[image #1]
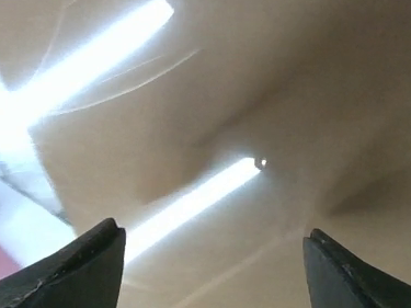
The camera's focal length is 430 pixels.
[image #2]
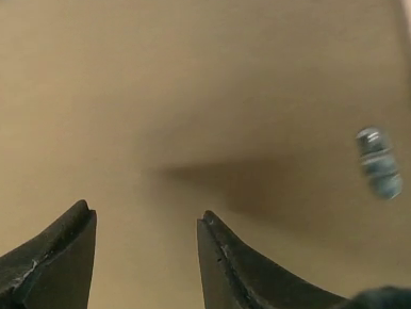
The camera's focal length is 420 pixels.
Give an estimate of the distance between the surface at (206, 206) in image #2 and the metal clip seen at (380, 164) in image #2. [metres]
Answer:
0.07
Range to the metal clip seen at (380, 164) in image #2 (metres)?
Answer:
0.14
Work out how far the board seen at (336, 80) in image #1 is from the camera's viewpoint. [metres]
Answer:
0.13
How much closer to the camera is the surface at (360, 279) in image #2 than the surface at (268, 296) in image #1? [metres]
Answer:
0.03
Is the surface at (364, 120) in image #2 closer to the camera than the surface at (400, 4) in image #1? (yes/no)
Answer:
no
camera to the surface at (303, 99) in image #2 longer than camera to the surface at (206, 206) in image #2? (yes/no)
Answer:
no
